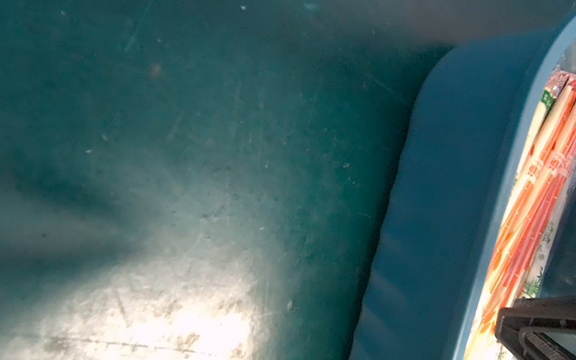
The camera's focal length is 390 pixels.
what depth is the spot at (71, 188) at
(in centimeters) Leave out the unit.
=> 12.3
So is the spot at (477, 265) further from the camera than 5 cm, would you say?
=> Yes.
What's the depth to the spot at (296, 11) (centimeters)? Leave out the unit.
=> 13.1
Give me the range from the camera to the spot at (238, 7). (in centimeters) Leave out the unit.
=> 12.5
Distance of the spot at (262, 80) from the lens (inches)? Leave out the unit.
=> 5.3
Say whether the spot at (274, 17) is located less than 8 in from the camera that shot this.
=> Yes.
